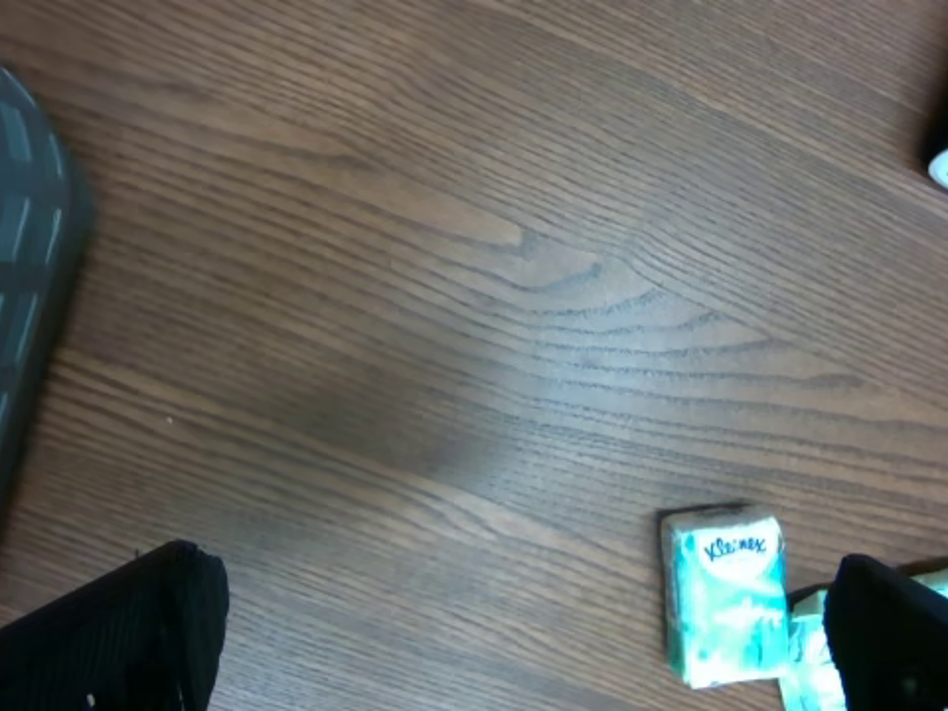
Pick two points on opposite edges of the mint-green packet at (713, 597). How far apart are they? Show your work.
Actual size ≈ 5.2 cm
Endpoints: (669, 600), (785, 594)
Size in the image = √((785 − 669)² + (600 − 594)²) = 116 px
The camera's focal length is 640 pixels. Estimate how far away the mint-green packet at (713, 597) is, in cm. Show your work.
Distance from the camera = focal length × actual size ÷ size in the image = 640 × 5.2 ÷ 116 = 28.7 cm
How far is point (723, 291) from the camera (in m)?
0.308
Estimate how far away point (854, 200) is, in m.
0.314
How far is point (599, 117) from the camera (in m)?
0.295
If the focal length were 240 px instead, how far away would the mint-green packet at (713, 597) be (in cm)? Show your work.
Distance from the camera = focal length × actual size ÷ size in the image = 240 × 5.2 ÷ 116 = 10.8 cm
